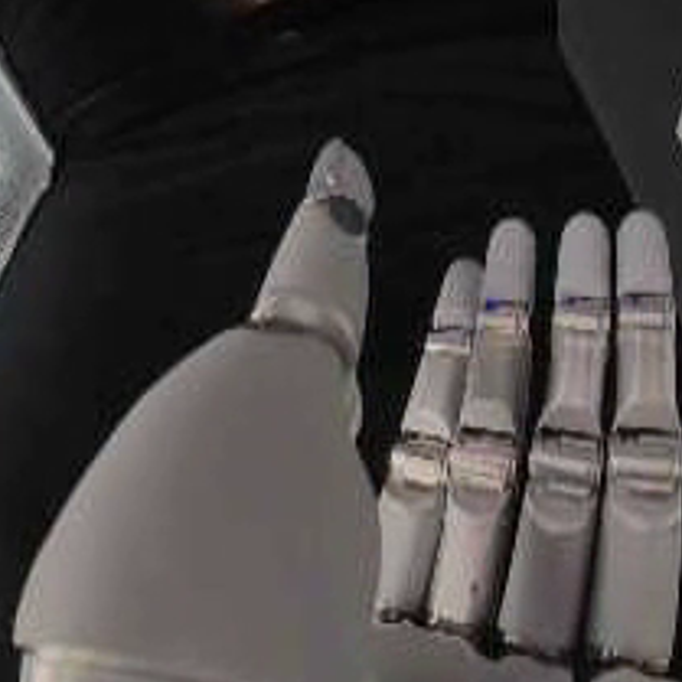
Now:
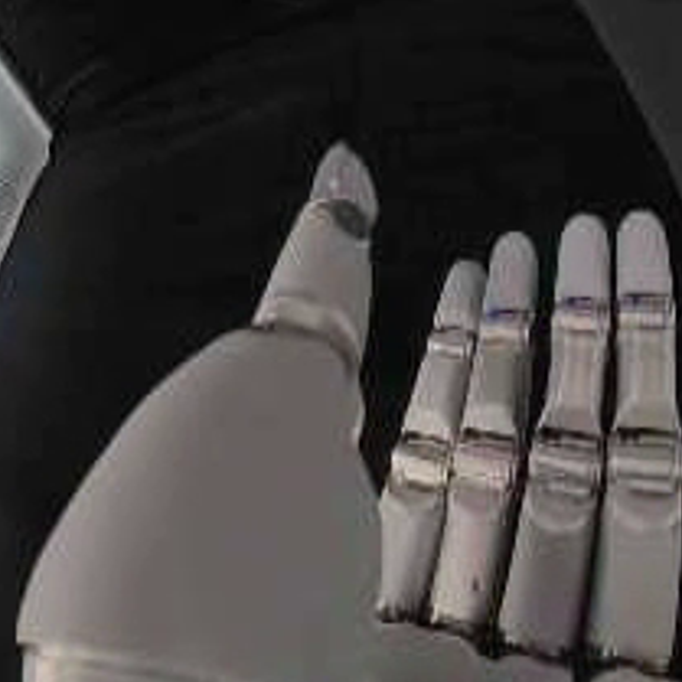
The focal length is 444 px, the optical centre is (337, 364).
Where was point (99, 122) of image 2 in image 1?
[101, 150]
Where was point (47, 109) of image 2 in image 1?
[51, 132]
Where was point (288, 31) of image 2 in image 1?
[291, 75]
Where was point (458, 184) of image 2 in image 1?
[450, 238]
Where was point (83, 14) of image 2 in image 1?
[92, 41]
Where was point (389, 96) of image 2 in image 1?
[387, 148]
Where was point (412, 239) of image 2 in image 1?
[404, 290]
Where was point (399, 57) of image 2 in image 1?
[398, 109]
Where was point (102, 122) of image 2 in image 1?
[105, 149]
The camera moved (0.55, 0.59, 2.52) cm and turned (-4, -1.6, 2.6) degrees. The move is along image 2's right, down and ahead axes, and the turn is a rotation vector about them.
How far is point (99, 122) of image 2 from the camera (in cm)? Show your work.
Same point in image 1: (101, 150)
Lens distortion: too large to triangulate
Estimated depth ≈ 137.0 cm
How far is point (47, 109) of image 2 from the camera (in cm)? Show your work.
Same point in image 1: (51, 132)
Lens distortion: too large to triangulate
Estimated depth ≈ 141.4 cm
